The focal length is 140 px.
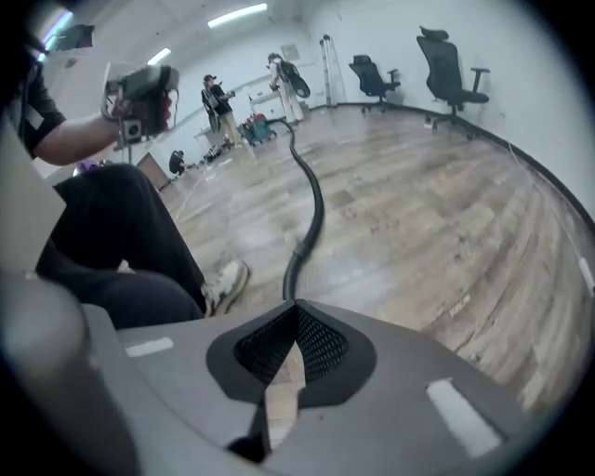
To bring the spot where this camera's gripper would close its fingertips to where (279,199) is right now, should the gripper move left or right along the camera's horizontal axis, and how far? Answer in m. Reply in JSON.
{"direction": "left", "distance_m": 0.092}

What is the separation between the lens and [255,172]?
46.86 inches

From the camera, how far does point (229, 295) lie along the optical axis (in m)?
0.434

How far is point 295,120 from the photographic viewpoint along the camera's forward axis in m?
2.564

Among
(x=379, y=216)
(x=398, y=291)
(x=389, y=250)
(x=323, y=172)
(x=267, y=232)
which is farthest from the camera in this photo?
(x=323, y=172)

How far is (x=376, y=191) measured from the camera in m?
0.571

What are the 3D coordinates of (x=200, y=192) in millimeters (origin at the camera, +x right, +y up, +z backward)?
(-1138, 478, -1439)

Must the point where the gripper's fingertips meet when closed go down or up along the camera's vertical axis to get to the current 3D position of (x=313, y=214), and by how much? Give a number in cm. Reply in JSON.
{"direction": "up", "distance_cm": 13.4}

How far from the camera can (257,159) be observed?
1.448 m

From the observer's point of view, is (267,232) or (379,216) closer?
(379,216)

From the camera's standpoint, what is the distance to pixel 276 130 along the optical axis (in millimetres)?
2487

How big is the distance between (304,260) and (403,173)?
0.676m

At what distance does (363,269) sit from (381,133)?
1.326 m

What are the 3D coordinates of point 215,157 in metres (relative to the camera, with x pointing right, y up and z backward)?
(-1.978, 1.837, -2.892)

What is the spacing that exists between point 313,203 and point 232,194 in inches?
27.99

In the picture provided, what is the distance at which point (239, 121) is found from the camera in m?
3.562

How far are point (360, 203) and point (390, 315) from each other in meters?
0.434

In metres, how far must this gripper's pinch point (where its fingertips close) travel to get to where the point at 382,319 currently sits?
0.334

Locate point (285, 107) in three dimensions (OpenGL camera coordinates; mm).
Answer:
(-226, 2549, -2283)

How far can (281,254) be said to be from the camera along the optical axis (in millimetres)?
525

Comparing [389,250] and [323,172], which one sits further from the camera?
[323,172]

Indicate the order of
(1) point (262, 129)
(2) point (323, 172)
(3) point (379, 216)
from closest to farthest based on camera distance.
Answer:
(3) point (379, 216) < (2) point (323, 172) < (1) point (262, 129)

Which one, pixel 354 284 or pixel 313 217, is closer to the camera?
pixel 354 284

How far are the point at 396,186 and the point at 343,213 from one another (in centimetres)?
30.4

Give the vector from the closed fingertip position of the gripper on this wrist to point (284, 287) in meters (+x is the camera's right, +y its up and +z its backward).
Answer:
(-0.030, -0.114, -0.310)

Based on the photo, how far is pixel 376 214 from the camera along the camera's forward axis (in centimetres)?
49.8

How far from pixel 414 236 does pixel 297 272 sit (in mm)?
412
